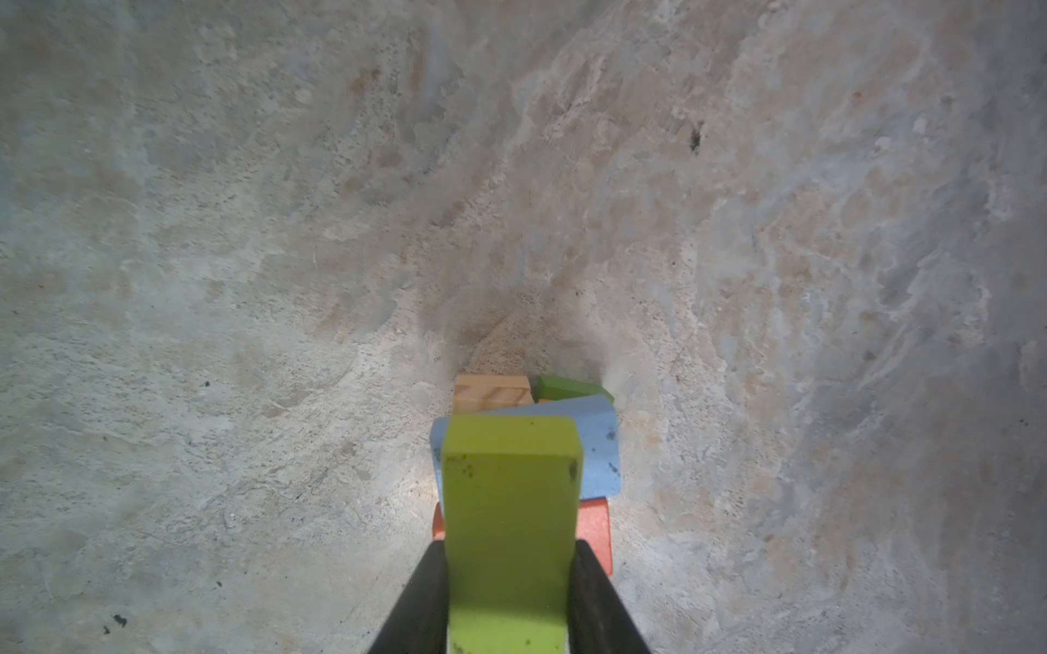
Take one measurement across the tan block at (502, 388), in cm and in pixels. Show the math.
Physical size: about 3.1 cm
Opposite edges: (453, 394), (530, 386)
Apparent size = sqrt((530 - 453)^2 + (394 - 386)^2) = 77 px
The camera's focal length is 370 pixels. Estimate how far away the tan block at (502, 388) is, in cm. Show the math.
Depth = focal length * physical size / apparent size = 370 * 3.1 / 77 = 14.9 cm
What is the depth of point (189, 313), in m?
0.145
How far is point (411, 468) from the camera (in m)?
0.165
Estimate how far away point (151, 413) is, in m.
0.152
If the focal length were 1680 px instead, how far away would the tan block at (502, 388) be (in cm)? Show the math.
Depth = focal length * physical size / apparent size = 1680 * 3.1 / 77 = 67.6 cm
